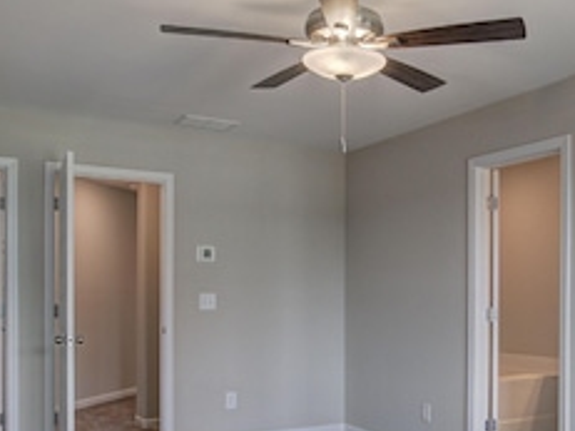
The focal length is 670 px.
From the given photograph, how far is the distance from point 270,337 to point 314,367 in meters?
0.49

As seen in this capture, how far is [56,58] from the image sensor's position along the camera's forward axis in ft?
12.6

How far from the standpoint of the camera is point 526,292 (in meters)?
6.40

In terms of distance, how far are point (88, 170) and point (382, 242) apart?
224 cm

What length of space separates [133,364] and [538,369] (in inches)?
175

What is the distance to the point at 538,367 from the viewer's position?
585cm

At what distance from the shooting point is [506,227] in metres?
6.61

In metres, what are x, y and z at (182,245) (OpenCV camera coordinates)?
(-0.78, 0.26, 5.26)

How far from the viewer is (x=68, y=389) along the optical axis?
4.03m

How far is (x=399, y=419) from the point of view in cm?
496

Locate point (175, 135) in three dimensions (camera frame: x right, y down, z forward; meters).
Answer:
(-0.81, -0.56, 5.29)

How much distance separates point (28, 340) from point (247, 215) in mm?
1863

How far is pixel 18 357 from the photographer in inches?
183

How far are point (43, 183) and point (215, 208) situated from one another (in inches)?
48.6

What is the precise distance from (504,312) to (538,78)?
3.38 meters

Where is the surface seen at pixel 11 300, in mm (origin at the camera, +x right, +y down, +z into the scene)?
(-1840, 604, 4688)

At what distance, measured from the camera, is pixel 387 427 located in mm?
5089

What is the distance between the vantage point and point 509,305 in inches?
259
